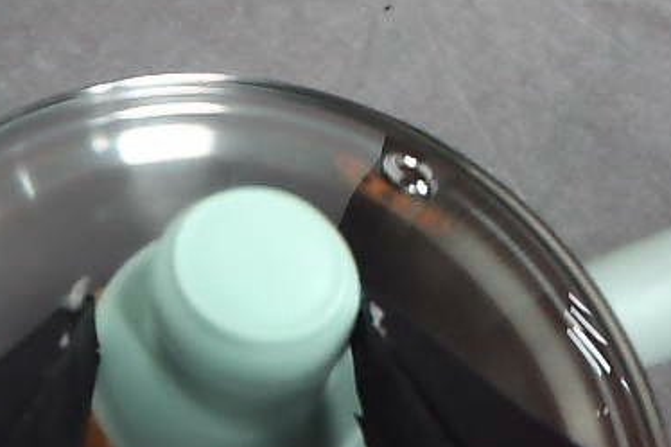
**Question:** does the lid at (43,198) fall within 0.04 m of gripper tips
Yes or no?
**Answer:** No

